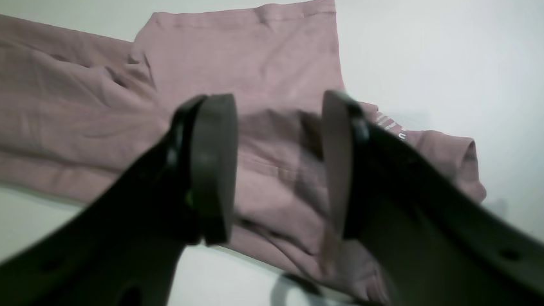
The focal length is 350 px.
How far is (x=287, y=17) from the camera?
0.296 metres

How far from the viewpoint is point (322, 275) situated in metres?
0.251

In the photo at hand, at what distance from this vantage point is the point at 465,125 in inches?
11.43

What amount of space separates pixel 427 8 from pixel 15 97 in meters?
0.352

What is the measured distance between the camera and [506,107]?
0.965 ft

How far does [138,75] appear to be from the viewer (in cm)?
28.1

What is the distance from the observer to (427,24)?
0.997 ft

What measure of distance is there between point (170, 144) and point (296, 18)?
24.2 centimetres

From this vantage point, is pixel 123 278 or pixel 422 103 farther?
pixel 422 103

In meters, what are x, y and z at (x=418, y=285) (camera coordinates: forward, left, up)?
(0.071, -0.029, -0.026)

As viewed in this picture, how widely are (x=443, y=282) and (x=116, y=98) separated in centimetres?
26.9

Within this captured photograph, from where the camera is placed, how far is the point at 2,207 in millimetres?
270

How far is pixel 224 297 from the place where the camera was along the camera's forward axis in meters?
0.266

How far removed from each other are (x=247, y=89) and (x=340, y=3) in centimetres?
11.7

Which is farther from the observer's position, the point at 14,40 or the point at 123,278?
the point at 14,40

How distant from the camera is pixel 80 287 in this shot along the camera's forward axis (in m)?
0.055

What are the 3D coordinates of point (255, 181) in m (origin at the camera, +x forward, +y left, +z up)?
(0.263, 0.012, -0.021)

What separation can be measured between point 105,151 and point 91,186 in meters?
0.029

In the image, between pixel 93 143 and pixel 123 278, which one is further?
pixel 93 143

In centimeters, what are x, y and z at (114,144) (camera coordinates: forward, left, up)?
(27.1, 12.0, 0.7)
